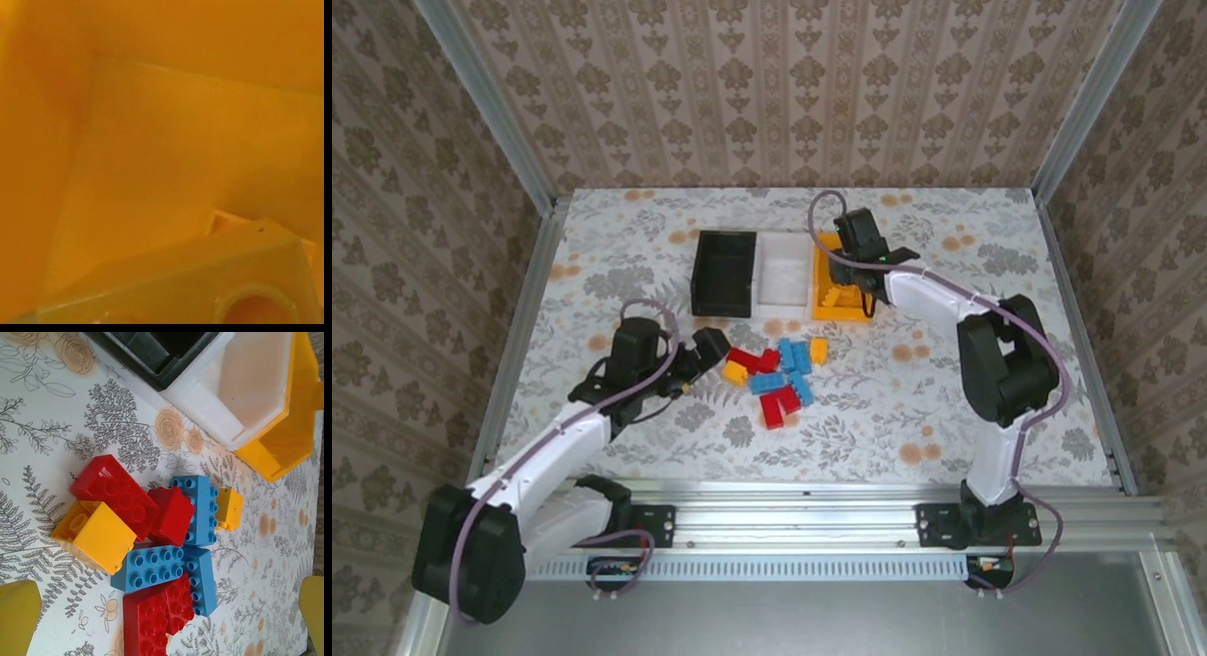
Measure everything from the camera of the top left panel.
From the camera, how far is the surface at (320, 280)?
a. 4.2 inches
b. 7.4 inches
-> b
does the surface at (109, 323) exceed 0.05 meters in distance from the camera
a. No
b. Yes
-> b
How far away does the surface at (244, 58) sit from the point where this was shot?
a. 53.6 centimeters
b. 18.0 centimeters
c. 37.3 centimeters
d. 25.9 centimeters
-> b
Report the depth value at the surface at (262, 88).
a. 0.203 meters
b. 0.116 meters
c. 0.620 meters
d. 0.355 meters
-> a
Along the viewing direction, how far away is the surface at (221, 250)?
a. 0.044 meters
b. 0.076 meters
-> b
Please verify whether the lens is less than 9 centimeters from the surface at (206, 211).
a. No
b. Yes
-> a
